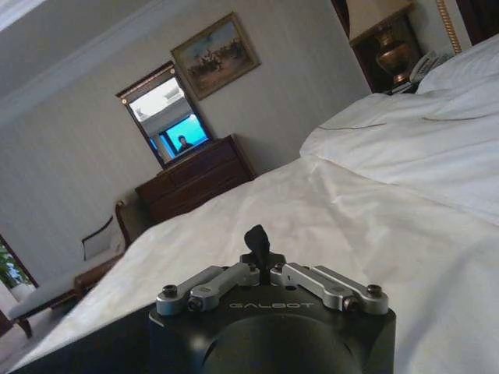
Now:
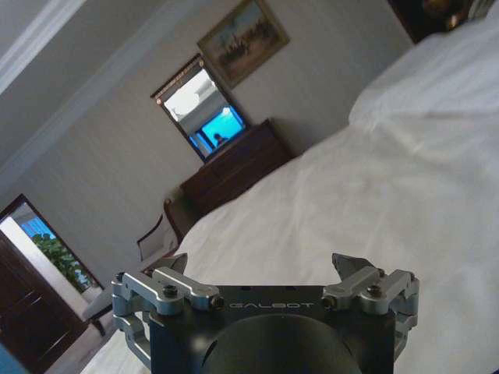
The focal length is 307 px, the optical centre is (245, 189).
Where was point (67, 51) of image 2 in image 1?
[31, 36]
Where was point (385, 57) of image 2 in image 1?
[345, 94]
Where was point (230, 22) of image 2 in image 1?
[206, 37]
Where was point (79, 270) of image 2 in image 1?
[11, 264]
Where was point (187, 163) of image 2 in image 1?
[145, 166]
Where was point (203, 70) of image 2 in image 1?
[173, 78]
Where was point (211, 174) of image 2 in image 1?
[168, 181]
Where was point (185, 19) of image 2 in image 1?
[162, 25]
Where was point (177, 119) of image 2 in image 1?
[140, 120]
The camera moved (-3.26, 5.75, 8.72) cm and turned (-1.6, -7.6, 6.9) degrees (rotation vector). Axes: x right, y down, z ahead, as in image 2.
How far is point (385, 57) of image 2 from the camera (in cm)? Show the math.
In image 1: (345, 94)
Lens distortion: small
Corrected for the turn = (345, 94) rotated by (1.6, 7.6, -6.9) degrees = (380, 65)
Parallax in y = 65 - 57 = 8 px, too small to triangulate
Estimated depth: about 307.7 cm
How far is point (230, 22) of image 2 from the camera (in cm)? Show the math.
In image 1: (206, 37)
Lens distortion: small
Corrected for the turn = (206, 37) rotated by (1.6, 7.6, -6.9) degrees = (228, 31)
Parallax in y = 31 - 22 = 9 px, too small to triangulate
Estimated depth: about 320.8 cm
